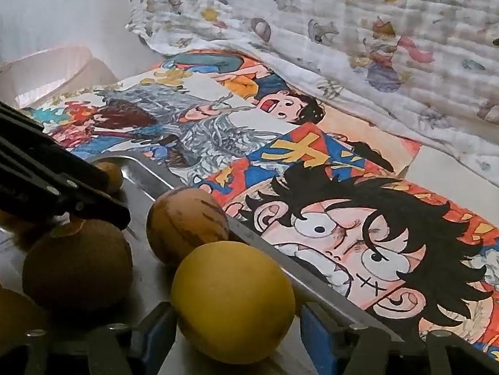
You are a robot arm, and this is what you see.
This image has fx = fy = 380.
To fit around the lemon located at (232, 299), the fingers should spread 5.6 centimeters.
